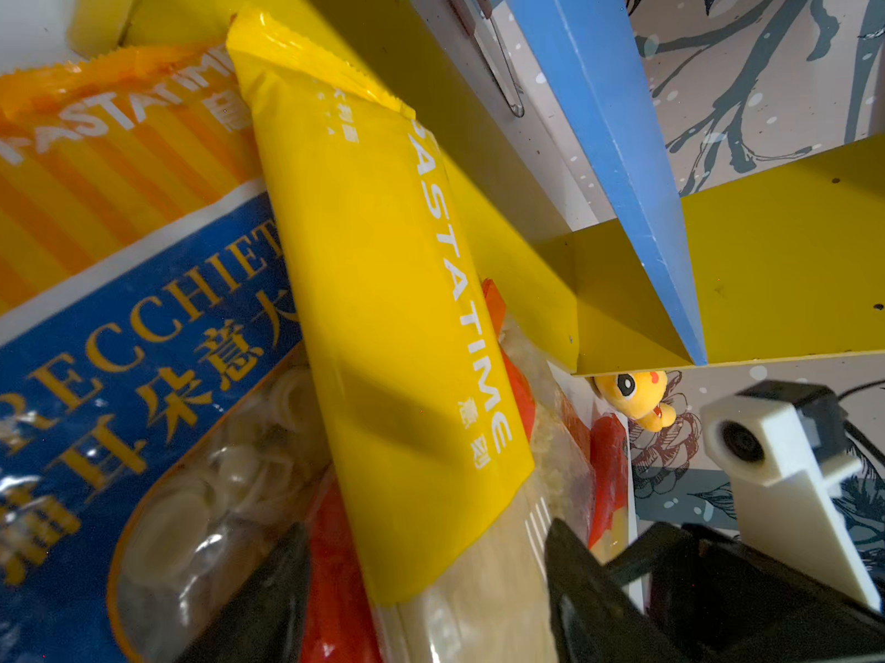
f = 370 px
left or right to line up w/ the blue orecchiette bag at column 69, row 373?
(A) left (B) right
A
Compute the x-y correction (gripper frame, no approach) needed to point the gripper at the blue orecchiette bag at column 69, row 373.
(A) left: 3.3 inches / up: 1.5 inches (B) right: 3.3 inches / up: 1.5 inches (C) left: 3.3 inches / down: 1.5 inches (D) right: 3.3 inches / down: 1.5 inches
A
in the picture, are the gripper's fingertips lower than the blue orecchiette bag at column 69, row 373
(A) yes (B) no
A
